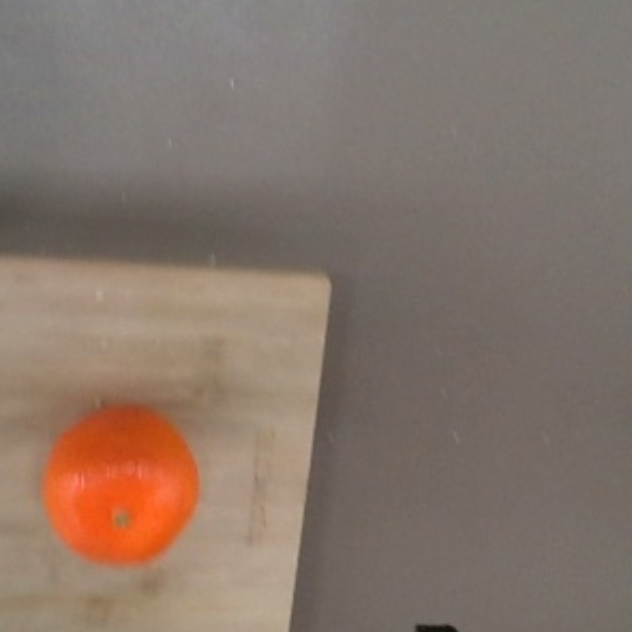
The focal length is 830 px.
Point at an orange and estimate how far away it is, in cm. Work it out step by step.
Pixel: (123, 470)
Opposite edges: (121, 405), (121, 564)
Size in pixels = 564 - 405 = 159 px
Actual size ~ 7.4 cm
Depth = focal length * actual size / size in pixels = 830 * 7.4 / 159 = 38.6 cm
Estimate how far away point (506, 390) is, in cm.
46.5
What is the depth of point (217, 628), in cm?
46.7
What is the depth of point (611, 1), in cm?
41.1
